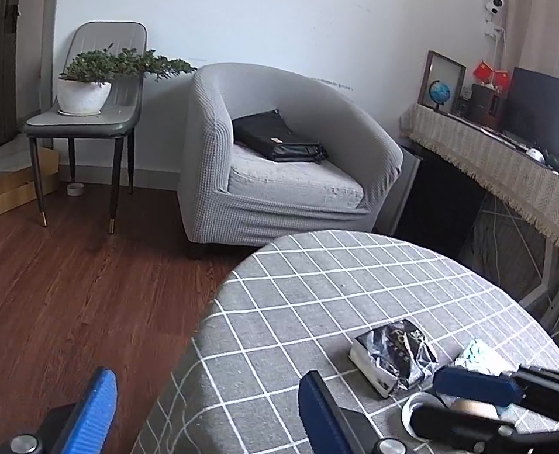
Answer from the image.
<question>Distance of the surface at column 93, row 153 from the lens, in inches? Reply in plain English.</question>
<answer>The surface at column 93, row 153 sits 62.0 in from the camera.</answer>
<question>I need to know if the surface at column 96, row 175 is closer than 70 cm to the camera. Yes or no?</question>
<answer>No.</answer>
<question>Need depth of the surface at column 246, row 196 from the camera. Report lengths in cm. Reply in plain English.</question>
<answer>The distance between the lens and the surface at column 246, row 196 is 110.4 cm.</answer>
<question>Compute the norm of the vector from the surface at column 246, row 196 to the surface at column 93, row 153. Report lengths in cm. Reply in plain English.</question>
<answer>The direct distance between the surface at column 246, row 196 and the surface at column 93, row 153 works out to 96.5 cm.</answer>
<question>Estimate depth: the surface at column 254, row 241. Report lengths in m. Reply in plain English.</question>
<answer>The surface at column 254, row 241 has a depth from the camera of 1.204 m.</answer>
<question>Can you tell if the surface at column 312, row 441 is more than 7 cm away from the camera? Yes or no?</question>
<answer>Yes.</answer>
